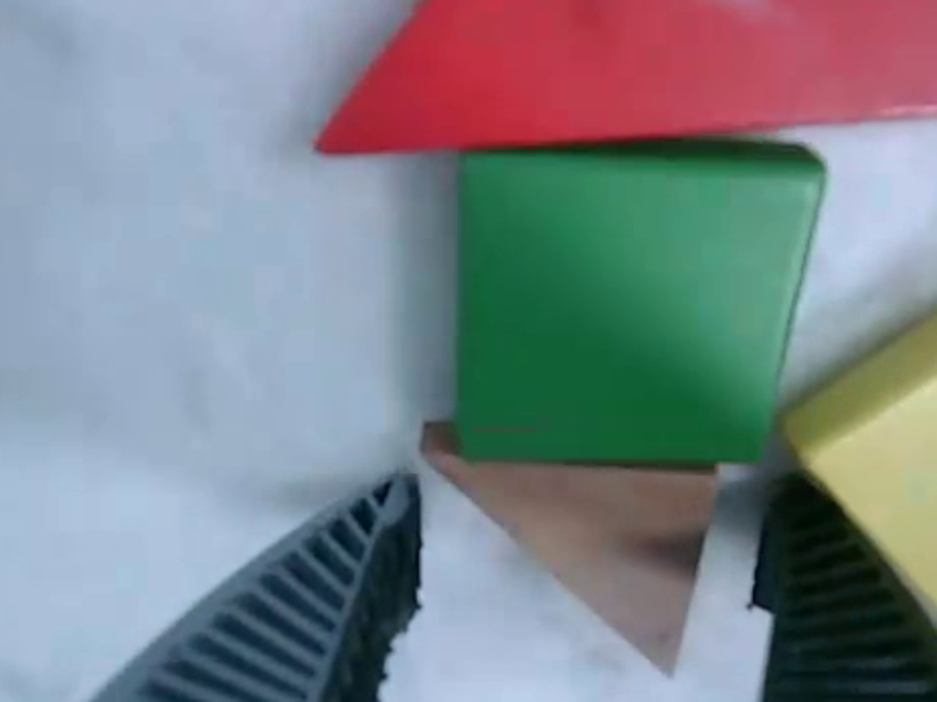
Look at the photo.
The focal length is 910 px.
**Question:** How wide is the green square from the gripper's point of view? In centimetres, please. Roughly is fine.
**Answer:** Around 4 cm

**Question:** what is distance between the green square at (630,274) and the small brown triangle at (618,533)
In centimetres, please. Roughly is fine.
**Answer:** Around 4 cm

